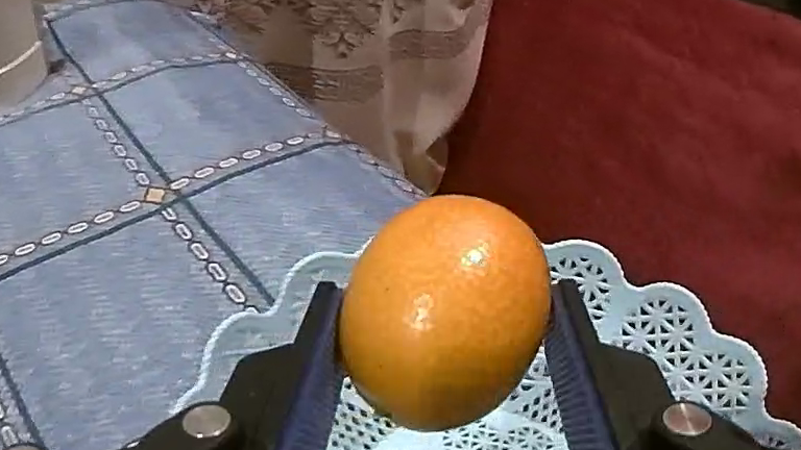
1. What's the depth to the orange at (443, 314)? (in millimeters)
101 millimeters
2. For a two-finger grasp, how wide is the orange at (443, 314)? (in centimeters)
3.5 centimeters
